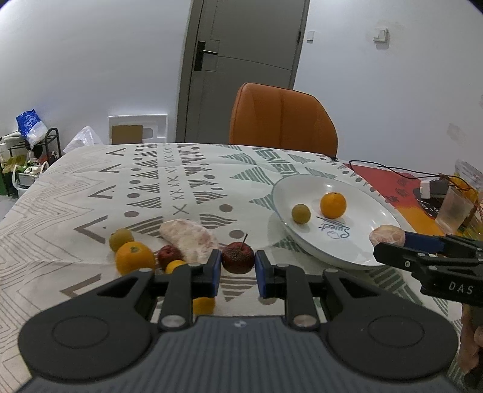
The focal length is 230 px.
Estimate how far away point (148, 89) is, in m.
1.38
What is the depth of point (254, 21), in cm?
127.3
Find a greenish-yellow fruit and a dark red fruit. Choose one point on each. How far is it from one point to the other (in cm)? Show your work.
Greenish-yellow fruit: pixel (301, 213), depth ≈ 29.1 cm
Dark red fruit: pixel (237, 255), depth ≈ 13.9 cm
Difference in the image plane ≈ 8.5 cm
Depth difference = 29.1 − 13.9 = 15.2 cm
Total distance = √(difference in the image plane² + depth difference²) = √(8.5² + 15.2²) = 17.4 cm
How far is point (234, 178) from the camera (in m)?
0.39
